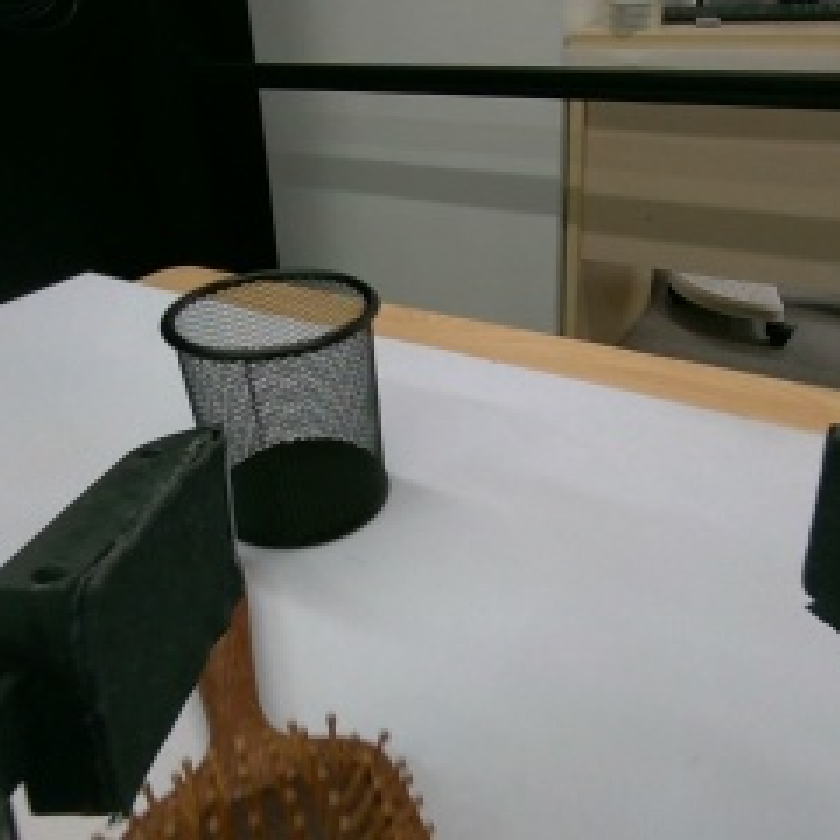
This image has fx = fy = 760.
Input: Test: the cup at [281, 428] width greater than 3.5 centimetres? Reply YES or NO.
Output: YES
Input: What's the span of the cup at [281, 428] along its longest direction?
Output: ~12.6 centimetres
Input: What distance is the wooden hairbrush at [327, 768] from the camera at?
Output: ~21.1 centimetres
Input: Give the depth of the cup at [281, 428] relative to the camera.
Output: ~30.4 centimetres
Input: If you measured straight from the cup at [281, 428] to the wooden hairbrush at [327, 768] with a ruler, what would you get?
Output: ~13.6 centimetres
